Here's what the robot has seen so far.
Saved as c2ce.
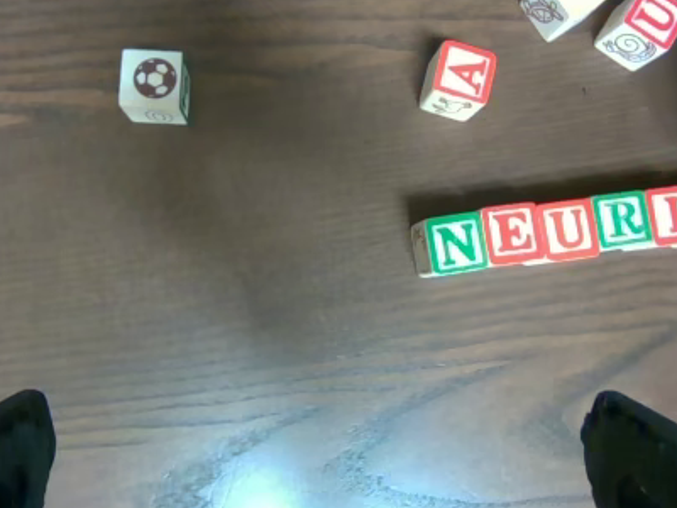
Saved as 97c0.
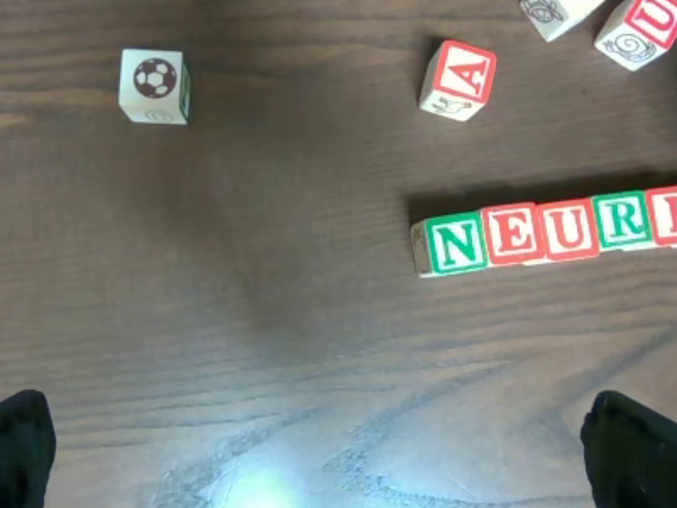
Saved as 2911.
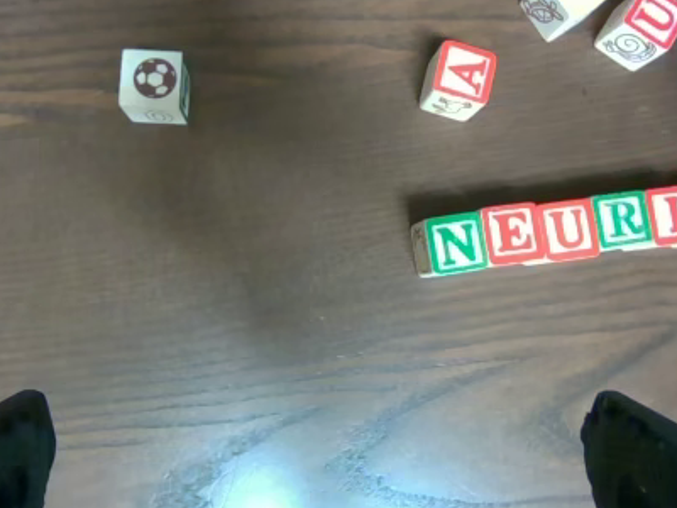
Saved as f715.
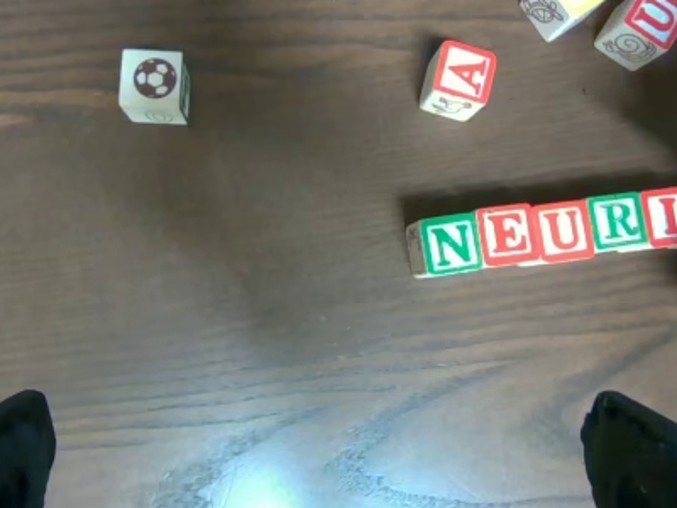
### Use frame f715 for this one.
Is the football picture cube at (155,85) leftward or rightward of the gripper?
Left for the football picture cube at (155,85).

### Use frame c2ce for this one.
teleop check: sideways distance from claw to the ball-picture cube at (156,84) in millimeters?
Maybe 79 mm to the left.

